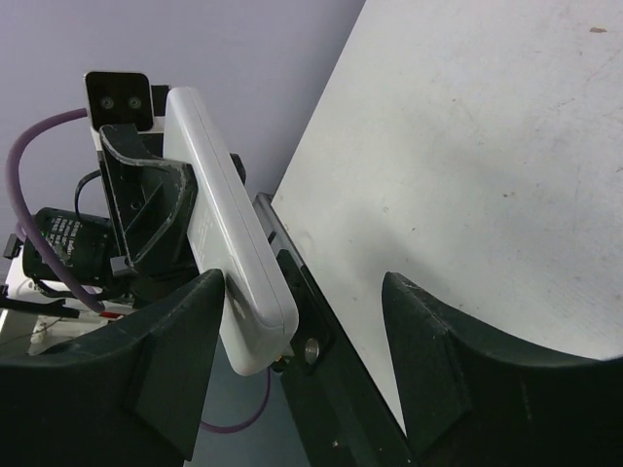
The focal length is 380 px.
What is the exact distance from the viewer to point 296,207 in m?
0.612

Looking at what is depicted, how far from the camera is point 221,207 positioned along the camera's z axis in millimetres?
147

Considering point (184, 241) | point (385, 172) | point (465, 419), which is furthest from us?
point (385, 172)

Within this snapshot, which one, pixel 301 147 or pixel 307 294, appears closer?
pixel 307 294

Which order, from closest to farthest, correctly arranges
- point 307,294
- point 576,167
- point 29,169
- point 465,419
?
point 465,419 → point 576,167 → point 307,294 → point 29,169

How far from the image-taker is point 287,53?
640 mm

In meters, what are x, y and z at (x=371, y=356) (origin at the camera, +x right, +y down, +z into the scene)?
(0.063, 0.127, 0.390)

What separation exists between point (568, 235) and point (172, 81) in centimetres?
57.7

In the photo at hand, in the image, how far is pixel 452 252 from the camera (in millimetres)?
336

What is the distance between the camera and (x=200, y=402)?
0.390ft

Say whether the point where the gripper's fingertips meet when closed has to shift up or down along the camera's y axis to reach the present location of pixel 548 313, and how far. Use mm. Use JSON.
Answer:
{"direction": "down", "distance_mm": 36}

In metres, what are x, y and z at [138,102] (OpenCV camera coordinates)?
(-0.123, -0.093, 0.273)

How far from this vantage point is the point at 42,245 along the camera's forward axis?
25.8 centimetres

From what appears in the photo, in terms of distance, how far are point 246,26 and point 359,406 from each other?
1.849ft

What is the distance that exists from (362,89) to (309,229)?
21.0cm

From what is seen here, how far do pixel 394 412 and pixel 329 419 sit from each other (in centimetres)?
10.0

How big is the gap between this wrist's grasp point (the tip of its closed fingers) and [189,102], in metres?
0.097

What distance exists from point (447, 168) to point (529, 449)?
335 mm

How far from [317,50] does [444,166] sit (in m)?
0.396

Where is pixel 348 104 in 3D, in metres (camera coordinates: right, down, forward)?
(0.056, -0.184, 0.552)

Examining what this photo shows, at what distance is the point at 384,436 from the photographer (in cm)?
34.9

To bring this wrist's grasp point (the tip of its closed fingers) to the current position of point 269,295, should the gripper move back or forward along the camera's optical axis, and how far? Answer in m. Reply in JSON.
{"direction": "back", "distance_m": 0.018}

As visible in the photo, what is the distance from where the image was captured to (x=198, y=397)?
116mm

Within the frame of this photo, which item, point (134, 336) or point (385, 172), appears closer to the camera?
point (134, 336)

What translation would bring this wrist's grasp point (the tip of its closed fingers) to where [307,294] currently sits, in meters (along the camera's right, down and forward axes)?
(0.000, 0.063, 0.358)

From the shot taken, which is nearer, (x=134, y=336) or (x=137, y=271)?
(x=134, y=336)

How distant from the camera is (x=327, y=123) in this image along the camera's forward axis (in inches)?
23.36
